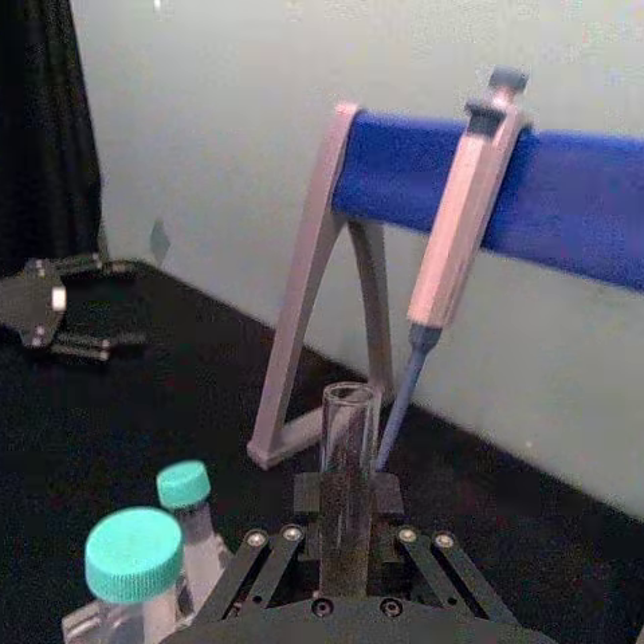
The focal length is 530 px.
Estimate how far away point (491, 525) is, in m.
0.374
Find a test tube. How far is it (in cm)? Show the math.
Pixel: (349, 452)
Endpoints: (321, 488), (372, 491)
Size in the image = sqrt((372 - 321)**2 + (491 - 488)**2) = 51 px
Real size ~ 1.4 cm
Depth = focal length * real size / size in the image = 530 * 1.4 / 51 = 14.5 cm
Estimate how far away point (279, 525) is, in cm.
36.7
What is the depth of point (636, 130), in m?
0.334
